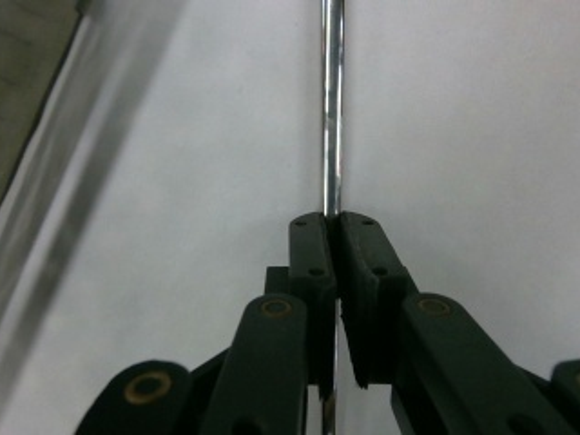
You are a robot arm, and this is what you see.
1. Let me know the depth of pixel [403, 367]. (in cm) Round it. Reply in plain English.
The camera sees pixel [403, 367] at a depth of 7 cm.
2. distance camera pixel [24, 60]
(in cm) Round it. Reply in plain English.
The range from the camera to pixel [24, 60] is 9 cm.
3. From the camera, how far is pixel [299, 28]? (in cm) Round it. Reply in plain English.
The z-distance from the camera to pixel [299, 28] is 11 cm.
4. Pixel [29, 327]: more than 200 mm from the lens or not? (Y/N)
N
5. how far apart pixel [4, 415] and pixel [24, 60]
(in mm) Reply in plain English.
The vector from pixel [4, 415] to pixel [24, 60] has a length of 105 mm.
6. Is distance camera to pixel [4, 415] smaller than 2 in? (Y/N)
N
